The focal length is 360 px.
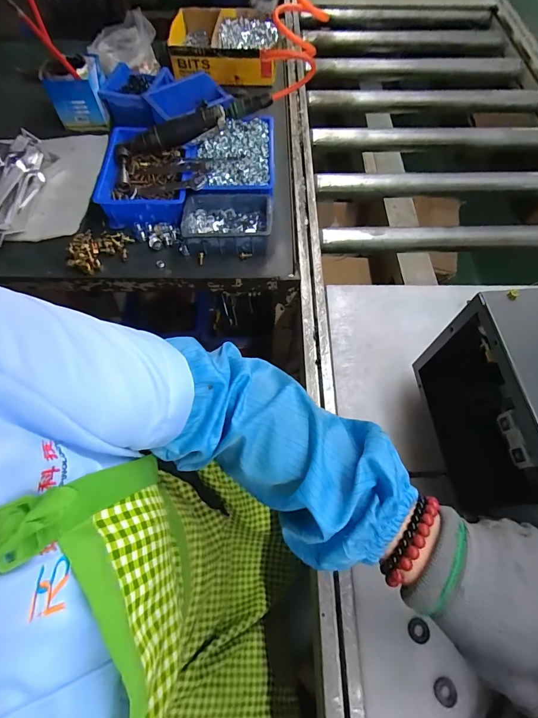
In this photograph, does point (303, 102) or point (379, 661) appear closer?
point (379, 661)

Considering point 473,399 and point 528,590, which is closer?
point 528,590

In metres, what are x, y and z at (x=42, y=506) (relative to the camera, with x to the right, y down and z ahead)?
(-0.106, 0.068, 0.176)

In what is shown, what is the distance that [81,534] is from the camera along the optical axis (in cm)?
20.0

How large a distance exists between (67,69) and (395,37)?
2.782ft

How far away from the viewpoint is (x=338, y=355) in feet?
1.776

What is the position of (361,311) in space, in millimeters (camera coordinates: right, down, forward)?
(149, -80, 567)

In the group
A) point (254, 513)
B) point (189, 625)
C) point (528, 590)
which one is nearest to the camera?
point (528, 590)

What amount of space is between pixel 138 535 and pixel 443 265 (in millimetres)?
1102

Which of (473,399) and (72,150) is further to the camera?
(72,150)

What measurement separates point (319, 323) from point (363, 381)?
112 mm

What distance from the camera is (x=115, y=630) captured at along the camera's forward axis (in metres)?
0.187

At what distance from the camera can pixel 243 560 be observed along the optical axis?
24.42 inches

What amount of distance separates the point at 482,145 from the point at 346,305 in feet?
1.933

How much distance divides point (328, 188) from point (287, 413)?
1.971ft

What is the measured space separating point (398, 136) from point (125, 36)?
699 millimetres

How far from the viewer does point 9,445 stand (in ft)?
0.576

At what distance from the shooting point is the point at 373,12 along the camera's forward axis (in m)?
0.973

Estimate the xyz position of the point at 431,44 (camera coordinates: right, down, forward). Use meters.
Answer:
(0.452, -0.874, 0.910)

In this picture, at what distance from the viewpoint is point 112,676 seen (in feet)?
0.676

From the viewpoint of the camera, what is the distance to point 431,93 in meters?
0.841

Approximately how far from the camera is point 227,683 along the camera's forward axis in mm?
523

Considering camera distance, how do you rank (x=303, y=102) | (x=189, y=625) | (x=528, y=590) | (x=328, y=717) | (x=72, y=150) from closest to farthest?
1. (x=528, y=590)
2. (x=328, y=717)
3. (x=189, y=625)
4. (x=72, y=150)
5. (x=303, y=102)
